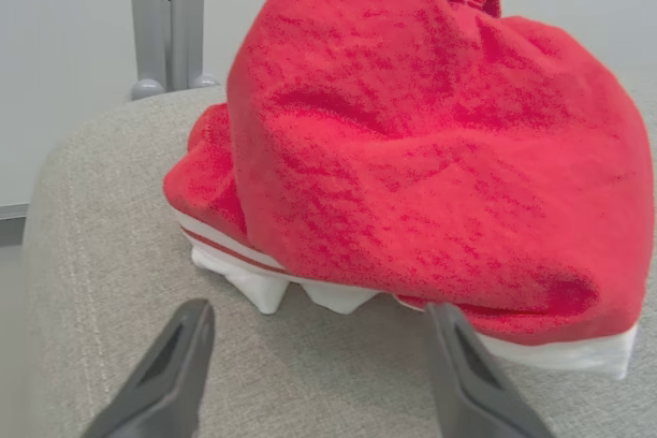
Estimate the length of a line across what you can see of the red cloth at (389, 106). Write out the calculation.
Real size ~ 13.3 cm
Edges: (239, 49), (653, 208)
Size in pixels = sqrt((653 - 239)**2 + (208 - 49)**2) = 443 px
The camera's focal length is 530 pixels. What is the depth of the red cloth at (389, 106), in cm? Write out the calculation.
Distance = focal length * real size / size in pixels = 530 * 13.3 / 443 = 15.9 cm
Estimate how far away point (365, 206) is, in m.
0.150
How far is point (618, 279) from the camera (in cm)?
14.1
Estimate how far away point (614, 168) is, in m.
0.153
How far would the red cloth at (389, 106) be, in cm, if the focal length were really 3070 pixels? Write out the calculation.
Distance = focal length * real size / size in pixels = 3070 * 13.3 / 443 = 92.2 cm
